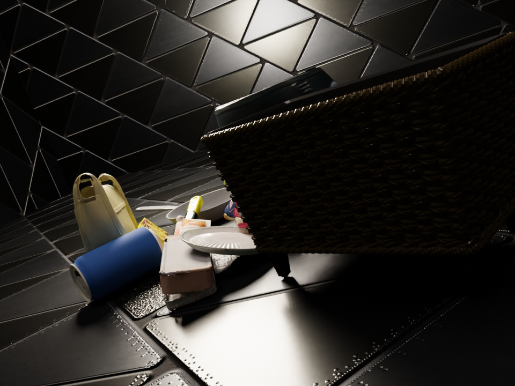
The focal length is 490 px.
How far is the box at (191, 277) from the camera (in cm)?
75.7
